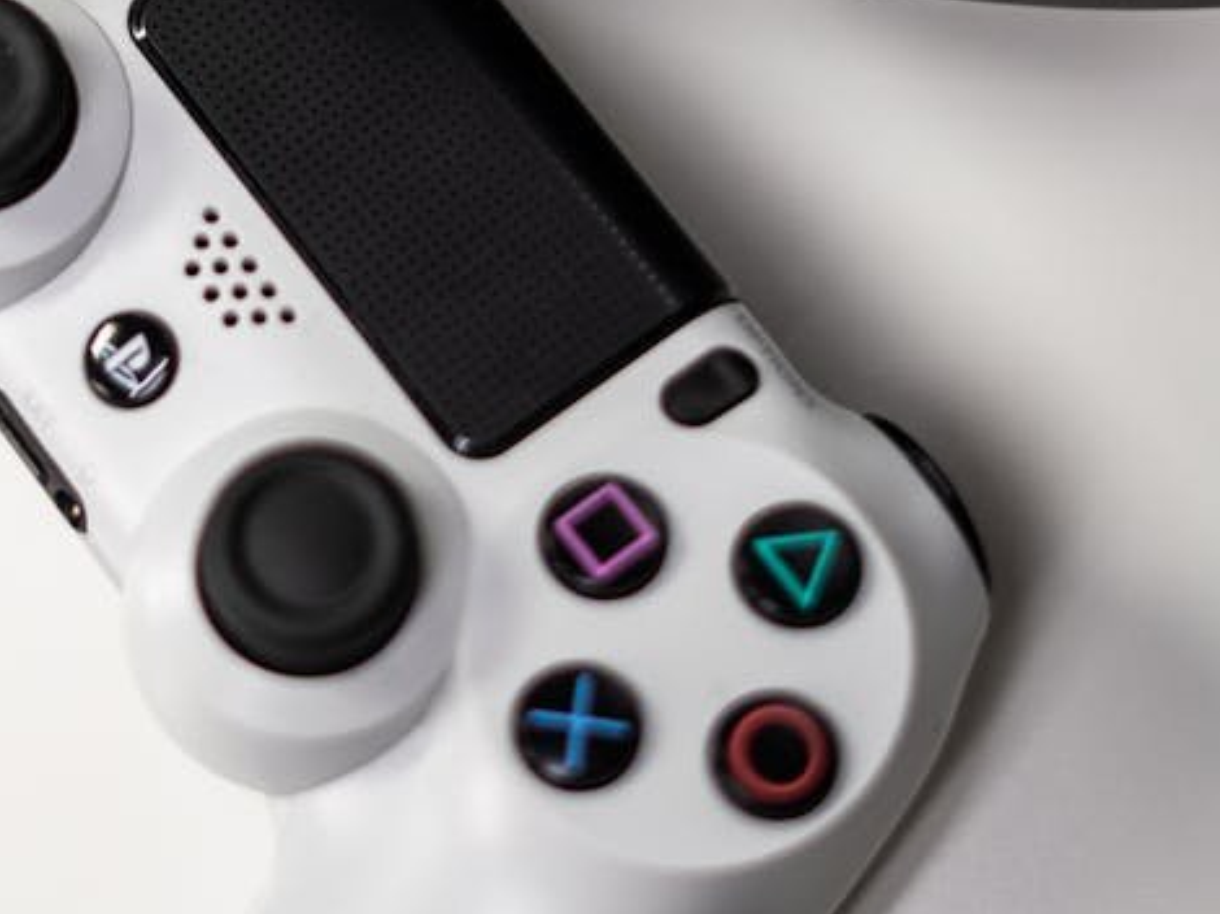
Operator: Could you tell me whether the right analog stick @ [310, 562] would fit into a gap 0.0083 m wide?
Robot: no
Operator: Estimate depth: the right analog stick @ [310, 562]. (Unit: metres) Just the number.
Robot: 0.363
